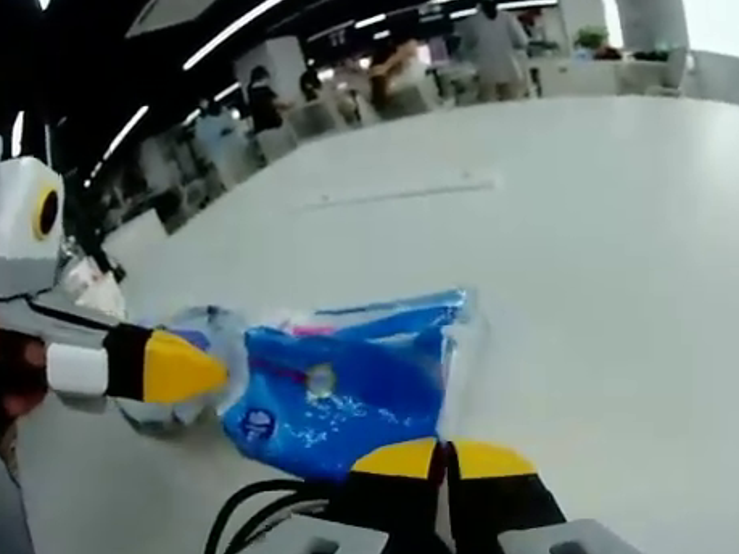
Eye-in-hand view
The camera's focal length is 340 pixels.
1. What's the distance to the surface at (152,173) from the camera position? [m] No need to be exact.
4.13
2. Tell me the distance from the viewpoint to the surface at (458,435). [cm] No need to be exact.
13
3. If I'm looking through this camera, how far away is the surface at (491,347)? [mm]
166
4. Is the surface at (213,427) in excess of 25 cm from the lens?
Nope
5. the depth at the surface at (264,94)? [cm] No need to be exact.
288
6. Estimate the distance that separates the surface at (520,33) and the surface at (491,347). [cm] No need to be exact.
268
